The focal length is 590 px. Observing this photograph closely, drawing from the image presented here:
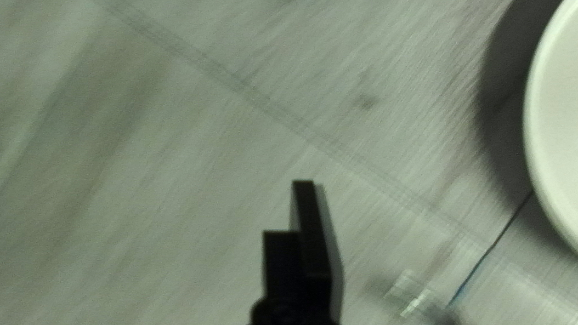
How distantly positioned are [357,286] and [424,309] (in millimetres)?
51

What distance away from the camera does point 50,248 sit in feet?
1.29

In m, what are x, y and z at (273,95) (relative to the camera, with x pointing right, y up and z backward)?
(-0.011, 0.045, -0.402)

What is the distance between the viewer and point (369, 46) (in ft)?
1.33

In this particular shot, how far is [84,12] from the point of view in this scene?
1.271 ft

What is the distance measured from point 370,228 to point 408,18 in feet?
0.47

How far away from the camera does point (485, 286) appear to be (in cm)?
42.4

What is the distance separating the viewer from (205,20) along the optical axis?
1.296 ft

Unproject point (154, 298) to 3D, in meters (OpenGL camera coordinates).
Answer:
(-0.094, -0.096, -0.404)

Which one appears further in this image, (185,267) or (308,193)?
(185,267)

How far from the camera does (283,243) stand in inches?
5.12

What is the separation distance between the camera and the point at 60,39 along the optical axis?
387 millimetres

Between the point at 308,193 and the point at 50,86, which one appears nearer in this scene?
the point at 308,193

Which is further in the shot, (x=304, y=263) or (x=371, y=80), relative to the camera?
(x=371, y=80)

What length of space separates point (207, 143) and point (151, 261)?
9.0 cm

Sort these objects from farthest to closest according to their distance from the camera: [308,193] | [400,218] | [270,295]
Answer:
[400,218], [308,193], [270,295]

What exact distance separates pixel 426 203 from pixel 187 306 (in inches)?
7.16

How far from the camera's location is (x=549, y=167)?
0.42m

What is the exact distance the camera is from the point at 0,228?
39.1 centimetres

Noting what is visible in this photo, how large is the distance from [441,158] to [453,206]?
0.113 feet

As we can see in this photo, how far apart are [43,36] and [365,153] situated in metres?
0.23

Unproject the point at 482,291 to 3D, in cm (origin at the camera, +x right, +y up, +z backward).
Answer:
(13.7, -9.2, -42.4)

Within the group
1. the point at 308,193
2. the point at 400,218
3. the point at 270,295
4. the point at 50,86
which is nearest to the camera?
the point at 270,295
